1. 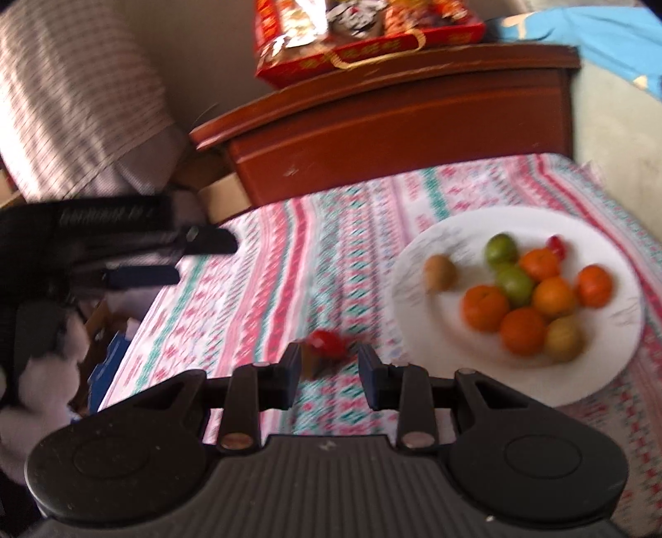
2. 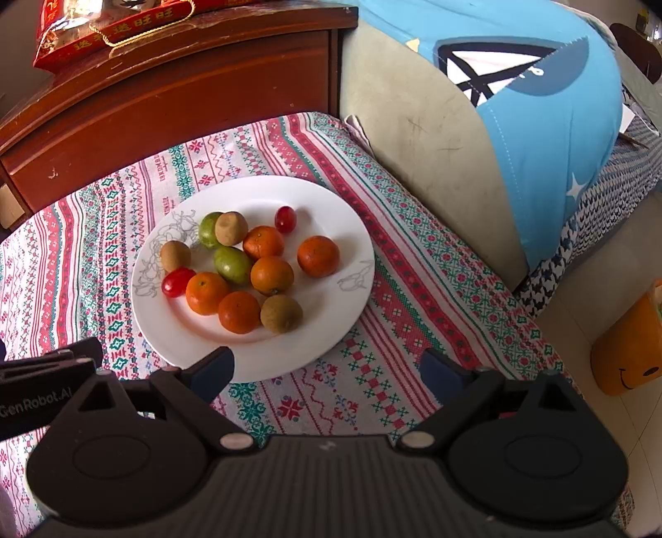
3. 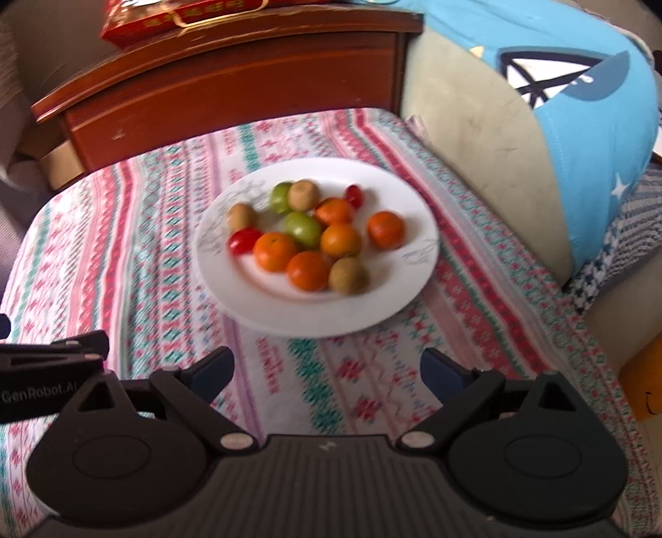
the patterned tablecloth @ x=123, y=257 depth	253 mm
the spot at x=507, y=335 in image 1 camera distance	158 mm
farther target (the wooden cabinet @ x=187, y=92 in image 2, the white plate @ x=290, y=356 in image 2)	the wooden cabinet
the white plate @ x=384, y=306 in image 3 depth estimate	207 mm
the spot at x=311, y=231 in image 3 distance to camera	233 mm
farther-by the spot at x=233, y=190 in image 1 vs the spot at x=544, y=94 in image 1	255 mm
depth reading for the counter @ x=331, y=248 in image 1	321 mm
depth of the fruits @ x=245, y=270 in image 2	222 mm
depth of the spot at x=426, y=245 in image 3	239 mm
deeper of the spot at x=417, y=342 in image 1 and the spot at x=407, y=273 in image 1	the spot at x=407, y=273 in image 1
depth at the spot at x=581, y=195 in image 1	241 mm
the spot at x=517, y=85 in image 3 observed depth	200 mm
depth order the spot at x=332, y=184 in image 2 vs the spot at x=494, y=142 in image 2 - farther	the spot at x=332, y=184 in image 2
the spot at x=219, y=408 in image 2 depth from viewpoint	185 mm
